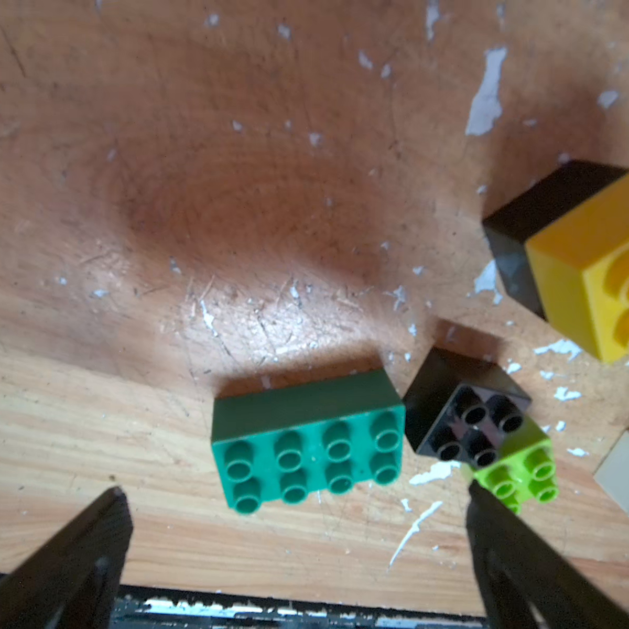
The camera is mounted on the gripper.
Prompt: Were the yellow brick at (627,260) swapped with the long green brick at (302,440), would the yellow brick at (627,260) move toward the right side of the frame?
Response: no

Prompt: In the camera image, which way should you move to go from the yellow brick at (627,260) toward the long green brick at (302,440), left or right?
Response: left

Prompt: When handing tools across in bottom-to-top image order, which of the yellow brick at (627,260) or the long green brick at (302,440) passes over first?
Response: the long green brick

Prompt: With image rows numbered from the top starting at zero, is the row number of the yellow brick at (627,260) smaller than that of the long green brick at (302,440)?
Response: yes

